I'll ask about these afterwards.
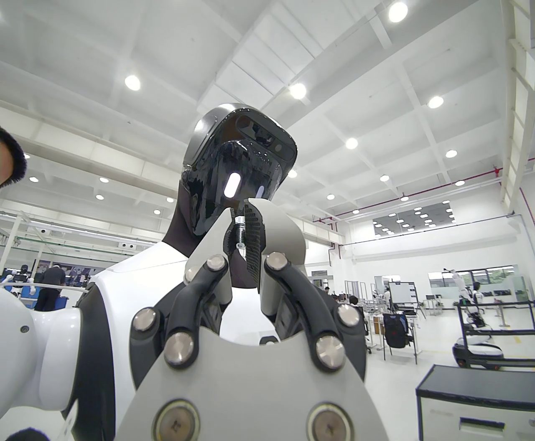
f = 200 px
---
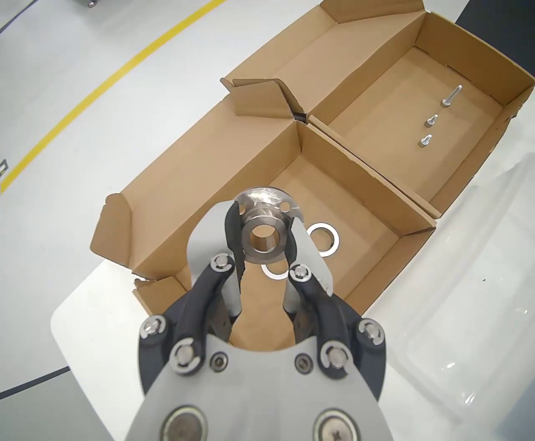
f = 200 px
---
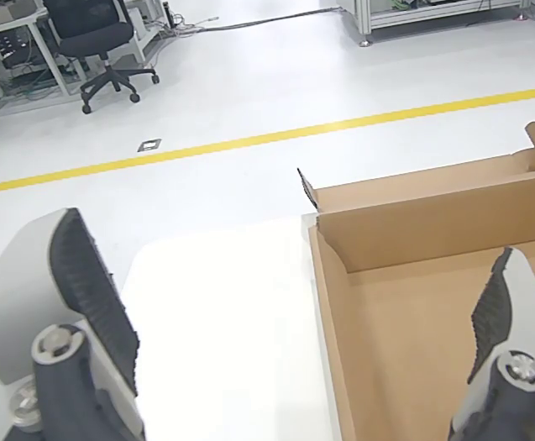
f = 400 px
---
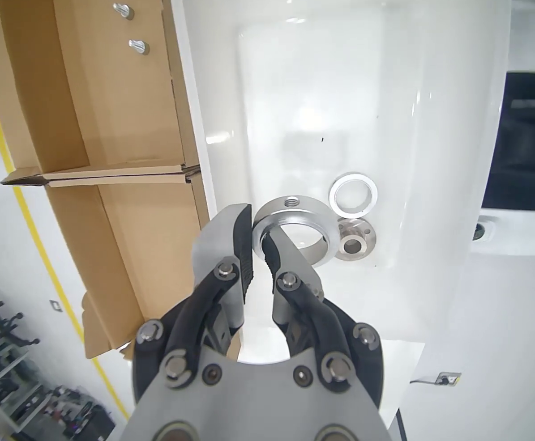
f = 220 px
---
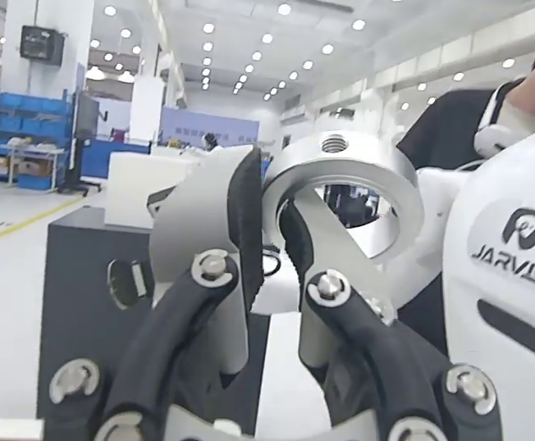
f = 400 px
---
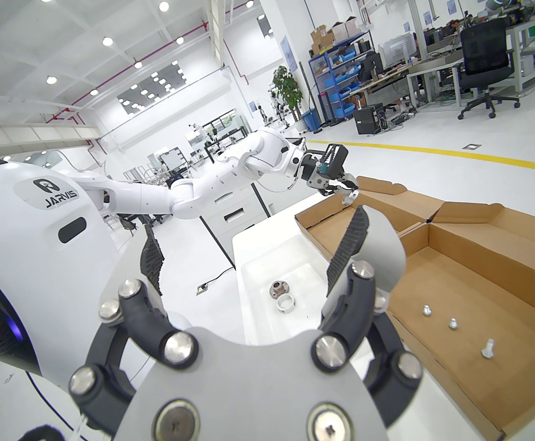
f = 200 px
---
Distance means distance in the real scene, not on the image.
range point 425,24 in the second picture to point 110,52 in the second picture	211 centimetres
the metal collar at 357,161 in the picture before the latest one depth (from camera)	11 centimetres
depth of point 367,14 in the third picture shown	280 centimetres
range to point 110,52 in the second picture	144 centimetres
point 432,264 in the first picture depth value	536 centimetres
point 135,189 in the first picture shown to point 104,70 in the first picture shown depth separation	228 centimetres
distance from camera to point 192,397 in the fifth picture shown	8 centimetres
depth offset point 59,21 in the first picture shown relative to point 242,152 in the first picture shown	250 centimetres
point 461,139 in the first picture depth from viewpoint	455 centimetres
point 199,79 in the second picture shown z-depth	129 centimetres
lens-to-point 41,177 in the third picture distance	234 centimetres
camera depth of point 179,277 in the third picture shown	45 centimetres
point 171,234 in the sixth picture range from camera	409 centimetres
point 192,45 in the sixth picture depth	573 centimetres
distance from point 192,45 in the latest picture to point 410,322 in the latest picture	778 centimetres
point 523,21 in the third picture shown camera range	270 centimetres
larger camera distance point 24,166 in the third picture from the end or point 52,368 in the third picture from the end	point 52,368 in the third picture from the end
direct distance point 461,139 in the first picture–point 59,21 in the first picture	843 centimetres
